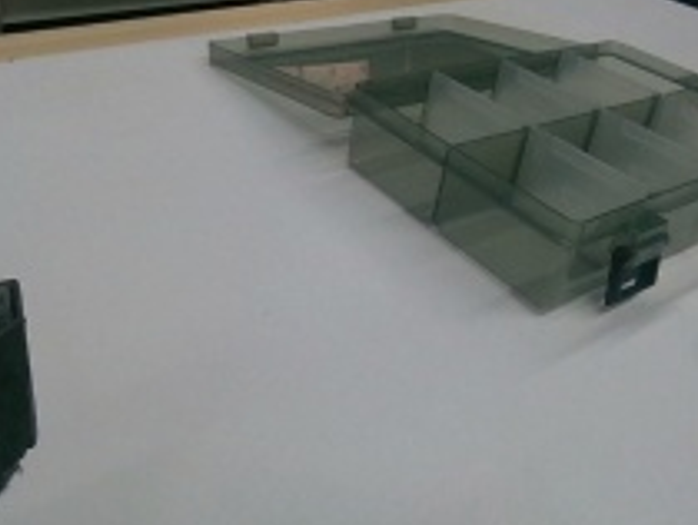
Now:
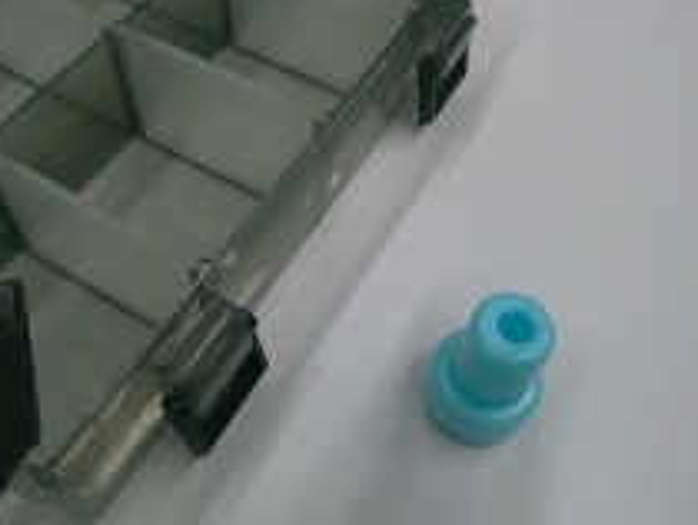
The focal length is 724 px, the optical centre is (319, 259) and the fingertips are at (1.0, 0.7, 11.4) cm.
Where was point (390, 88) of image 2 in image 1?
out of view
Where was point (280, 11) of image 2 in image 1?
[688, 130]
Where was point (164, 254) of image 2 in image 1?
[634, 183]
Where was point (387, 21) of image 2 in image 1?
out of view
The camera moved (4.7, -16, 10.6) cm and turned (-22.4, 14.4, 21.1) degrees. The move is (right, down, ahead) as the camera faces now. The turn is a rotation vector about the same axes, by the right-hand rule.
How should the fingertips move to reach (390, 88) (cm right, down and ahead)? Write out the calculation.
Match in image 1: out of view, so can't triangulate
Depth by eye ≈ 19.7 cm
Right of the camera = (x - centre x) · depth / focal length = (390 - 319) · 19.7 / 724 = 1.9 cm
Down from the camera = (y - centre y) · depth / focal length = (88 - 259) · 19.7 / 724 = -4.7 cm
Offset = (right, down, depth) - fingertips = (1.9, -4.7, 19.7) - (1.0, 0.7, 11.4) = (0.9, -5.4, 8.3) cm
Between the fingers? no
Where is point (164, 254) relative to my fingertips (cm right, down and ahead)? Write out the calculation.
Match in image 1: (634, 183)
Lens distortion: small
With the camera's turn undone = (634, 183) rotated by (22.4, -14.4, -21.1) degrees = (362, -200)
Disparity in y = -200 - 254 = -454 px
Pixels from centre = -200 - 259 = -459 px
Depth = (focal length · move down - pixels from centre · move ahead) / disparity = (724 · (-16) - (-459) · 10.6) / (-454) = (-11584 - (-4865.4)) / (-454) = -6718.6 / (-454) = 14.8 cm
Right of the camera = (x - centre x) · depth / focal length = (164 - 319) · 14.8 / 724 = -3.2 cm
Down from the camera = (y - centre y) · depth / focal length = (254 - 259) · 14.8 / 724 = -0.1 cm
Offset = (right, down, depth) - fingertips = (-3.2, -0.1, 14.8) - (1.0, 0.7, 11.4) = (-4.2, -0.8, 3.4) cm
Between the fingers? no
